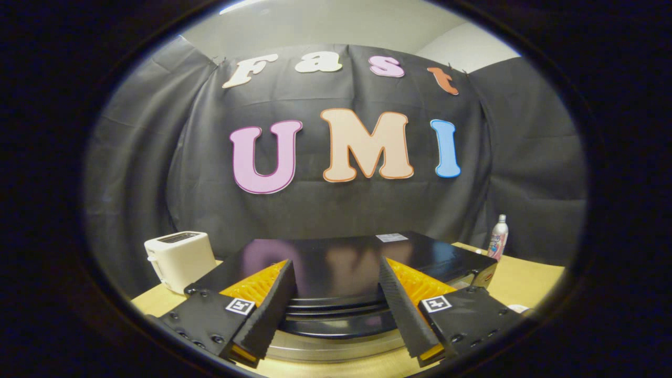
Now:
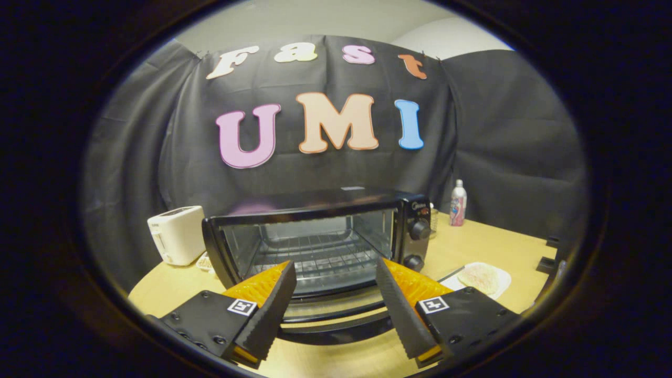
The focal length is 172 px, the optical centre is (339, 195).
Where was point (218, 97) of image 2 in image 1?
[234, 110]
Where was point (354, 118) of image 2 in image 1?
[387, 141]
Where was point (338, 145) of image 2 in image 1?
[368, 173]
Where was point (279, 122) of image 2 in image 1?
[300, 143]
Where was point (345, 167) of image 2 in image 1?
[376, 200]
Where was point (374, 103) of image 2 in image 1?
[408, 123]
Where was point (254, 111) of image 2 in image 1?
[272, 128]
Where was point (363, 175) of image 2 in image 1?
[395, 209]
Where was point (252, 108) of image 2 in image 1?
[270, 124]
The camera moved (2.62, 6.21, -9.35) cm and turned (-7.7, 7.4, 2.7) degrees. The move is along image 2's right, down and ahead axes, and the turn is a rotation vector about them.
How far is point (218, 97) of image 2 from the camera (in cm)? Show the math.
Same point in image 1: (234, 110)
Lens distortion: too large to triangulate
Estimated depth ~ 51.6 cm
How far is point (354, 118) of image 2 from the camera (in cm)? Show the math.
Same point in image 1: (387, 141)
Lens distortion: too large to triangulate
Estimated depth ~ 67.3 cm
